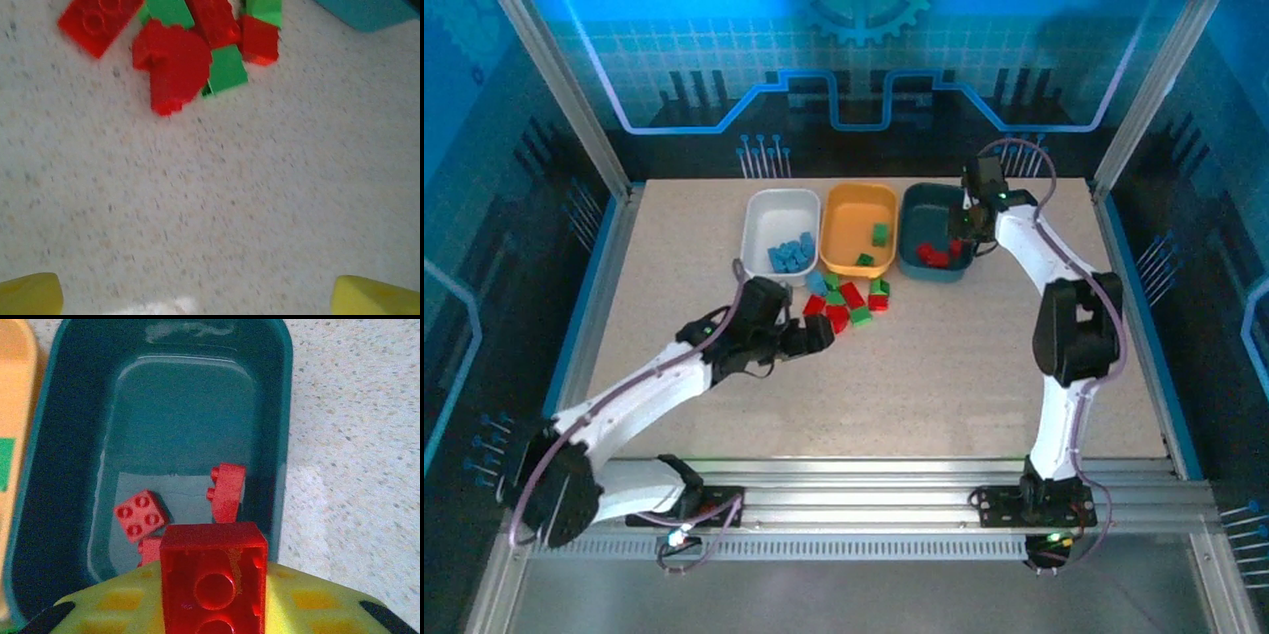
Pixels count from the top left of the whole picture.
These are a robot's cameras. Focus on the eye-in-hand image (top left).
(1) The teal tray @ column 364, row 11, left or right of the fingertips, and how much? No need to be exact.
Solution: right by 16 centimetres
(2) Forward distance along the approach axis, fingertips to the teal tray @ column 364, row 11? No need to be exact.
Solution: about 28 centimetres
